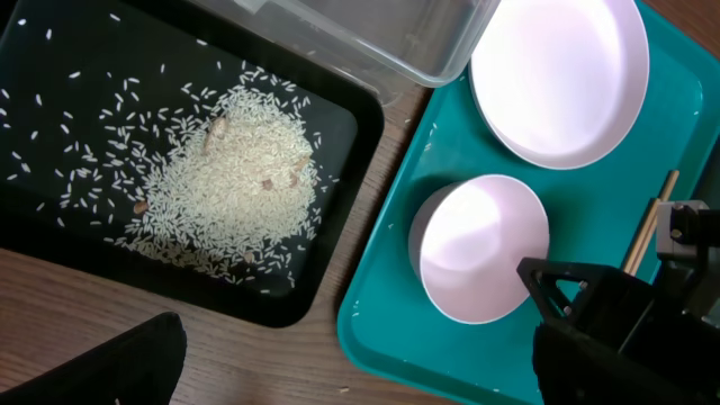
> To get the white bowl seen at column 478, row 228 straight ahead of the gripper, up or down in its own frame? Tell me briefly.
It's down.
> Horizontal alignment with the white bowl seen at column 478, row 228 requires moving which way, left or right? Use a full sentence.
Aligning the TCP with the white bowl seen at column 478, row 228 requires a shift to the right.
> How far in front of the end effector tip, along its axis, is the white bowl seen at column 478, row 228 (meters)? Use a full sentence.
For the fingertips to be even with the white bowl seen at column 478, row 228, the arm must advance 0.212 m.
